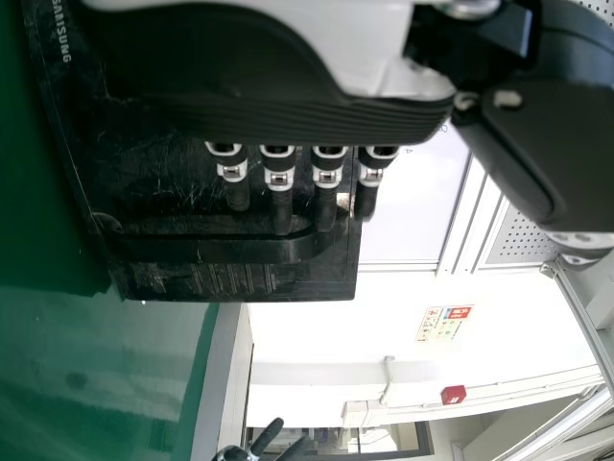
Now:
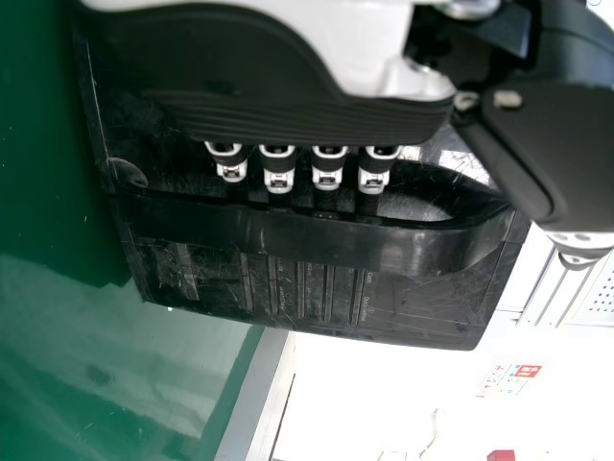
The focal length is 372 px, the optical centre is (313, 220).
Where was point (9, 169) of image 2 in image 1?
[31, 233]
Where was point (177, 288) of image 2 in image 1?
[150, 287]
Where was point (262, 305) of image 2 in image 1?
[208, 289]
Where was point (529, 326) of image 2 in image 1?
[447, 274]
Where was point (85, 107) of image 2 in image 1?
[71, 180]
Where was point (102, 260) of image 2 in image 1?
[93, 277]
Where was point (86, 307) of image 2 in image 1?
[89, 313]
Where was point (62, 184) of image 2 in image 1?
[62, 232]
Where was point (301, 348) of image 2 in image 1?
[254, 321]
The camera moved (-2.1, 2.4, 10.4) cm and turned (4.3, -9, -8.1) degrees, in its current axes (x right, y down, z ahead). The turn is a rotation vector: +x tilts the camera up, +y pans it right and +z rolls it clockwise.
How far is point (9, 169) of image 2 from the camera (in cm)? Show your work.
In image 1: (31, 233)
Lens distortion: too large to triangulate
Depth by eye ≈ 13.2 cm
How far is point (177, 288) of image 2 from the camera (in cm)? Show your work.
In image 1: (150, 287)
Lens distortion: too large to triangulate
Depth by eye ≈ 21.1 cm
